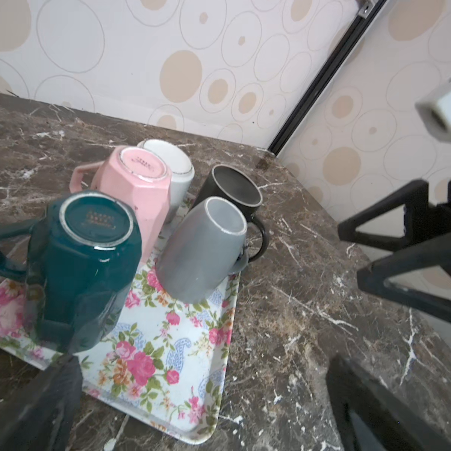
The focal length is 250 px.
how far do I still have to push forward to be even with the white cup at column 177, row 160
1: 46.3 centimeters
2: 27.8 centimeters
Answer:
2
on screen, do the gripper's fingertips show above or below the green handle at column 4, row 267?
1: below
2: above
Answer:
1
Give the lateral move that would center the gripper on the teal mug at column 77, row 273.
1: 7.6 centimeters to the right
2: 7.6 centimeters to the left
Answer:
2
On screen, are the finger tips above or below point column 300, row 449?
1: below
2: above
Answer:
2
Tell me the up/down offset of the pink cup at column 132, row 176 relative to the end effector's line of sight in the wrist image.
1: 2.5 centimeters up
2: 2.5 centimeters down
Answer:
1
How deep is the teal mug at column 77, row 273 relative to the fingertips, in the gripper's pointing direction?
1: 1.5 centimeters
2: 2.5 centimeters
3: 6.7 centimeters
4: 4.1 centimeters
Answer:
3
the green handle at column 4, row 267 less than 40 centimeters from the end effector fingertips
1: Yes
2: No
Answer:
1
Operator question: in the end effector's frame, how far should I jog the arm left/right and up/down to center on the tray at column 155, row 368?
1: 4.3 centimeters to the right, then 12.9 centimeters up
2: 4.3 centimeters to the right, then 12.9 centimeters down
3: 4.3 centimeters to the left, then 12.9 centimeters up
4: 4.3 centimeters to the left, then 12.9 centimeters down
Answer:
4
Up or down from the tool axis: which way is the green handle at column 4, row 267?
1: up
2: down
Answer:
2
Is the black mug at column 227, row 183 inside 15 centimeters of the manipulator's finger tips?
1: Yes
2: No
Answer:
2
